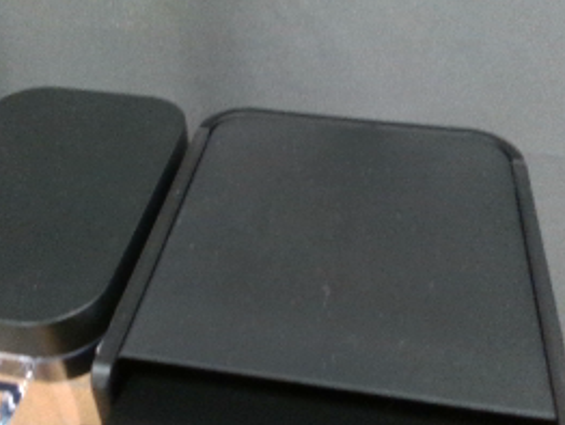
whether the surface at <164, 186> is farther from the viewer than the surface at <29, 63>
No.

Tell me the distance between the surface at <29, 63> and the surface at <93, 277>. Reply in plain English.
As the crow flies, the surface at <29, 63> to the surface at <93, 277> is 26.8 cm.

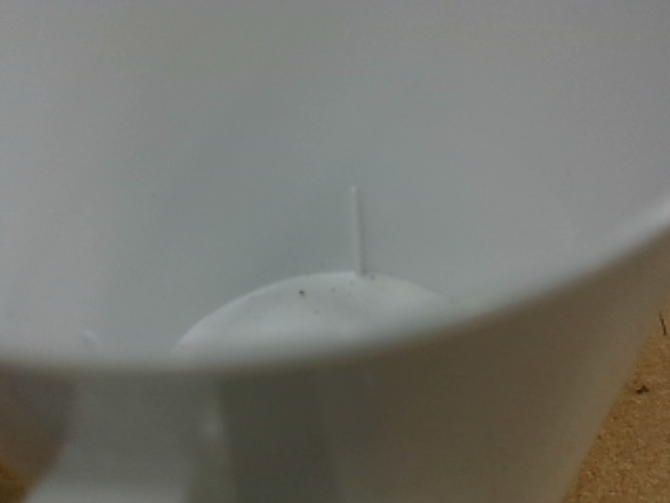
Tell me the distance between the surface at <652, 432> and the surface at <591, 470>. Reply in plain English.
As the crow flies, the surface at <652, 432> to the surface at <591, 470> is 4.6 cm.

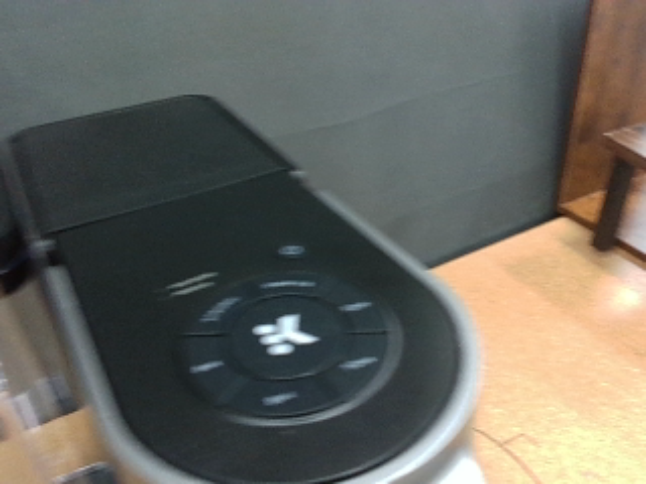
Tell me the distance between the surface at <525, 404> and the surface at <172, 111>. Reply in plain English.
As the crow flies, the surface at <525, 404> to the surface at <172, 111> is 40.6 cm.

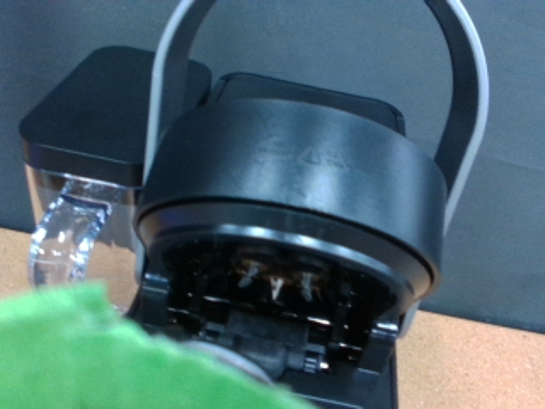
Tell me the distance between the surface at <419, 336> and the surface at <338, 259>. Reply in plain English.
As the crow flies, the surface at <419, 336> to the surface at <338, 259> is 47.8 cm.

